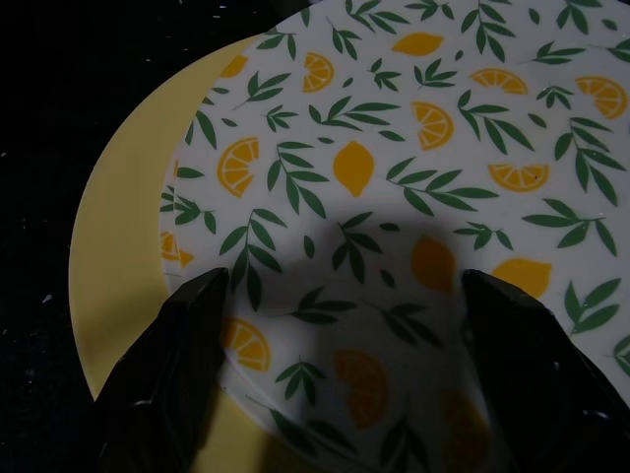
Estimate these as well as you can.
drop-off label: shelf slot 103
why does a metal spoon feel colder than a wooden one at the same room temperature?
metal conducts heat away from your hand faster than wood does.
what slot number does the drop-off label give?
the label gives slot 103.
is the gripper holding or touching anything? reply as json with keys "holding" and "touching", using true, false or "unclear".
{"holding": false, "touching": "unclear"}
From the camera's point of view, which is nearer: the plain yellow plate at x=127, y=256 or the spot at x=591, y=58? Return JSON.
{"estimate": "plain yellow plate at x=127, y=256"}
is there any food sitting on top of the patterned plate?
no, the fruit on it is just a printed design.
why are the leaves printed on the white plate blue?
they're green, not blue
What is the distance between the spot at x=591, y=58 and the plain yellow plate at x=127, y=256, measured point to point, in inches? A rough figure will do. Return JSON.
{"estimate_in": 7}
